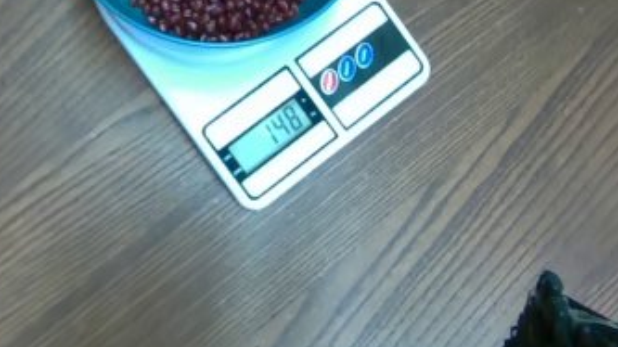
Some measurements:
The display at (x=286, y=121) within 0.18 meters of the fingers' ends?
No.
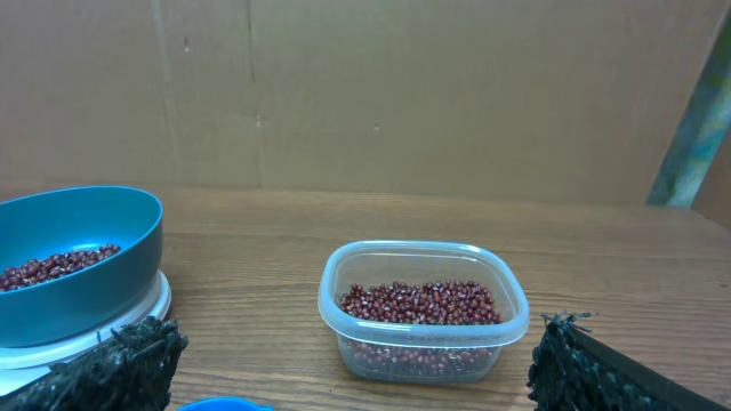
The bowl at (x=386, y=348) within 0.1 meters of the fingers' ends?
No.
